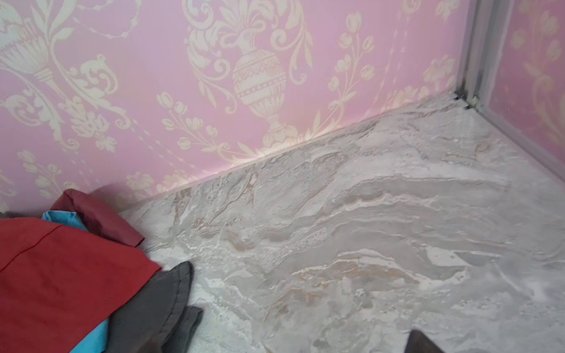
> Need depth of point [350, 322] from the camera. In centimetres, please. Tell me briefly.
About 24.8 cm.
> What distance is there between point [178, 71] and point [509, 8] (centimetres)? Tell me briefly.
I get 45.3 cm.
> Next, the distance between point [56, 259] and point [531, 132]. In centimetres, please. Tell me briefly.
About 67.6 cm apart.
> Find the distance between point [509, 8] and the camera. In centimetres, please. Tell me briefly.
Roughly 36.4 cm.
> If I drew a straight line from point [401, 242] to point [165, 248], how long would it be (centimetres)? Tell me briefly.
The distance is about 32.6 cm.
> Could you estimate how far point [531, 132] is from the camera (centimetres)? Tell me briefly.
It's roughly 38.0 cm from the lens.
